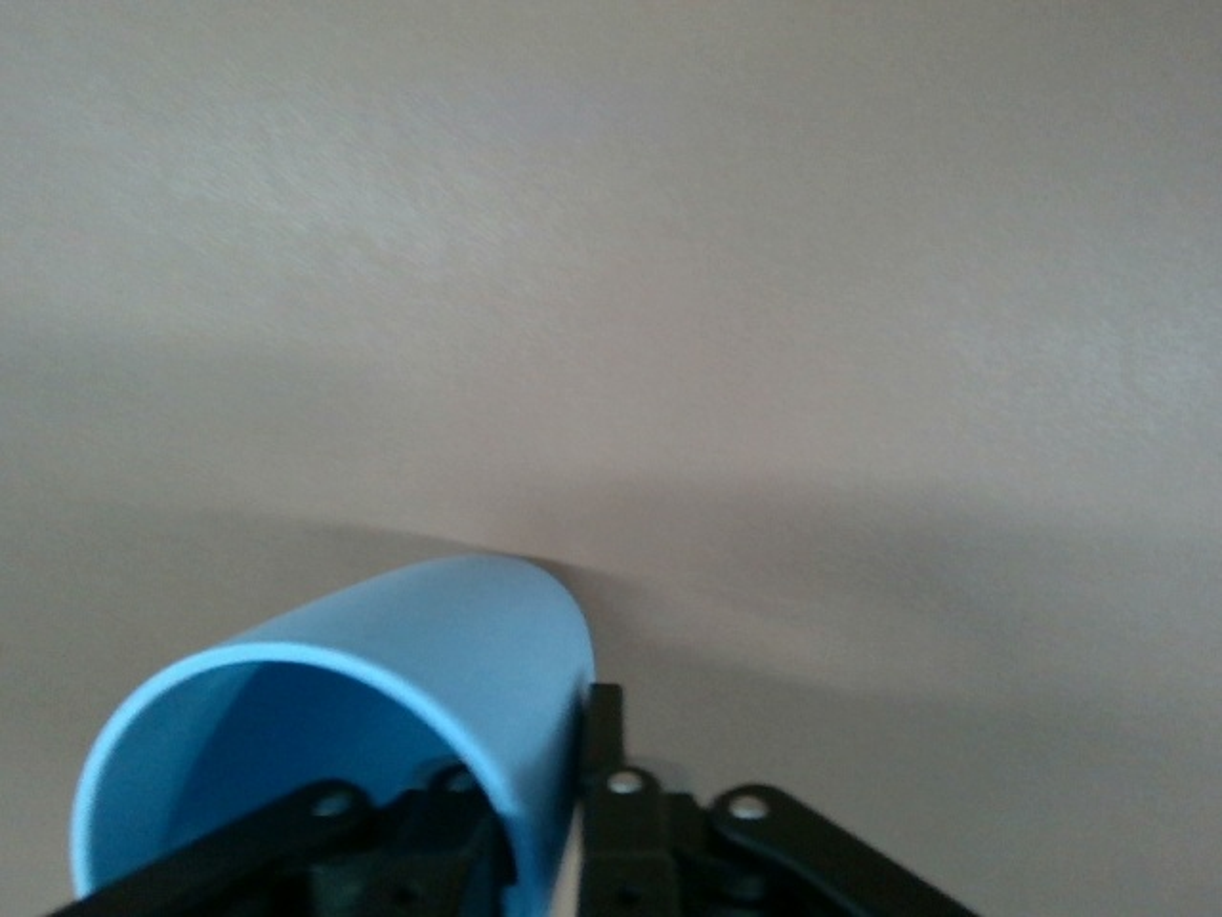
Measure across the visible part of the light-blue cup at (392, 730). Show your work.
Physical size ≈ 7.8 cm
Edges: (113, 715), (575, 740)
Size in pixels = √((575 - 113)² + (740 - 715)²) = 463 px
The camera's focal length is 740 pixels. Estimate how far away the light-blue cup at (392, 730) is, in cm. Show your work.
Depth = focal length × physical size / size in pixels = 740 × 7.8 / 463 = 12.5 cm
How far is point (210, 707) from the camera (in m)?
0.144
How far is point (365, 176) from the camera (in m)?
0.201
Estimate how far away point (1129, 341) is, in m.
0.204
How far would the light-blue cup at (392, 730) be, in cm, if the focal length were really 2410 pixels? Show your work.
Depth = focal length × physical size / size in pixels = 2410 × 7.8 / 463 = 40.6 cm
